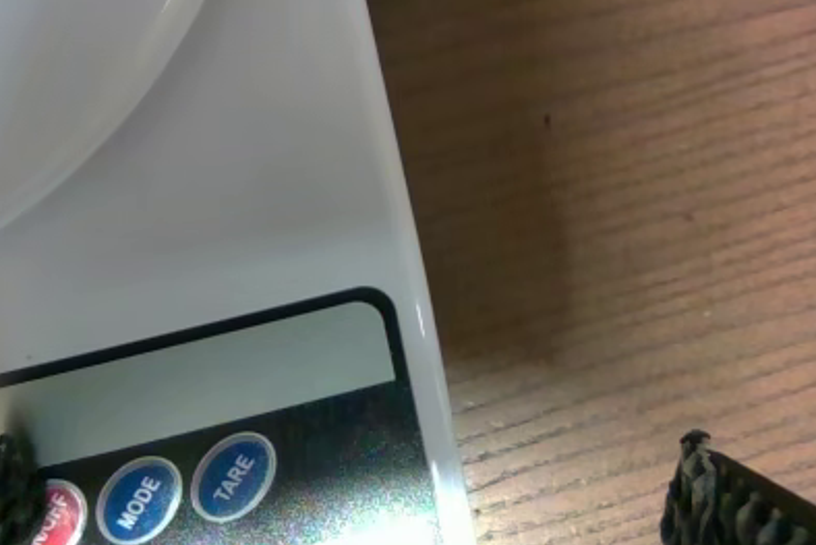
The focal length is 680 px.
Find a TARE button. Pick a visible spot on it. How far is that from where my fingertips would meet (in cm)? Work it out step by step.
Where the fingertips would meet: at (352, 491), depth ≈ 9.5 cm
TARE button: at (232, 477), depth ≈ 9.9 cm
Forward = object depth − fingertip depth = 9.9 − 9.5 = 0.4 cm
Right of the fingertips ≈ -1.8 cm
Down from the fingertips ≈ -0.1 cm
Distance = √(forward² + right² + down²) = √(0.4² + (-1.8)² + (-0.1)²) = 1.8 cm
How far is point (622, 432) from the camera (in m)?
0.13
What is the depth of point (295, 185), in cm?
9.3
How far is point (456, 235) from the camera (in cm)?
11.9
